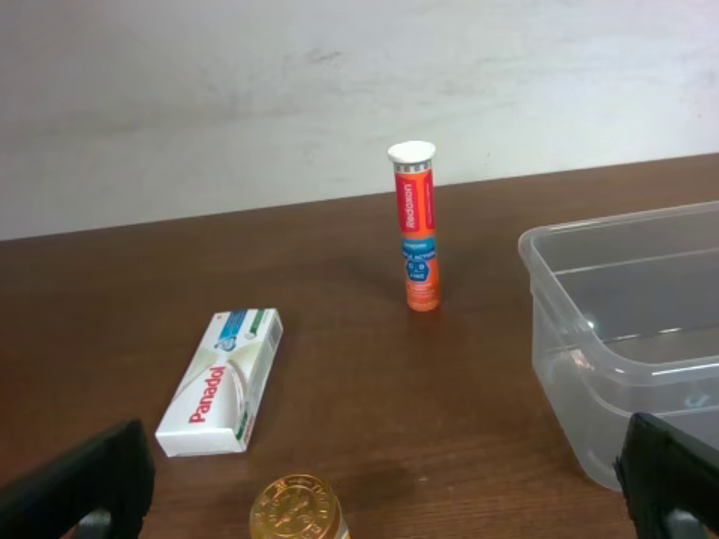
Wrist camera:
For the fingertips to be even with the white cap, the arm must advance 27.2 cm.
Along the tool axis, the gold-lidded jar sits beyond the tool tip by 7.1 cm.
In the wrist camera image, pointing straight at the gold-lidded jar requires the gripper to move down.
The camera depth at the white Panadol box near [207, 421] is 29.4 cm.
The remaining forward travel before the fingers are even with the container near [700, 300] is 22.5 cm.
Relative to my fingers, the white cap is on my right.
The left/right gap between the gripper fingers and the container near [700, 300] measures 21.7 cm right.
